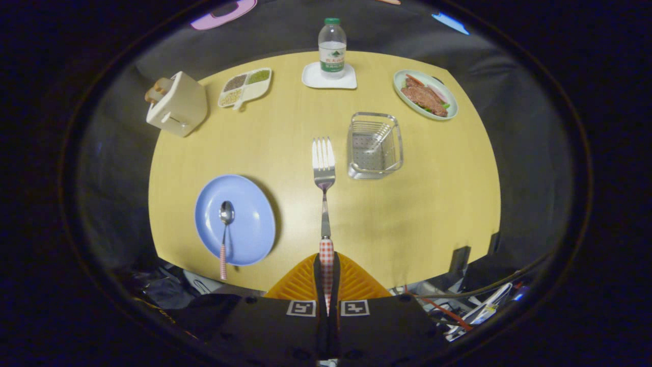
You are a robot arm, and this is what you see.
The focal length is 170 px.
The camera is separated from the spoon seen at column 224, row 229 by 0.310 m.
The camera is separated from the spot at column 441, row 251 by 0.303 m.
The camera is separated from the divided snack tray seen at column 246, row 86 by 0.345 m.
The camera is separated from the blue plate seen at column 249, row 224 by 0.316 m.
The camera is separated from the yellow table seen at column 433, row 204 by 0.316 m.
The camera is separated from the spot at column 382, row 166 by 0.326 m.
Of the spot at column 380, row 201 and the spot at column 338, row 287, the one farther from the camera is the spot at column 380, row 201.
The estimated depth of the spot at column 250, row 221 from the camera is 0.317 m.
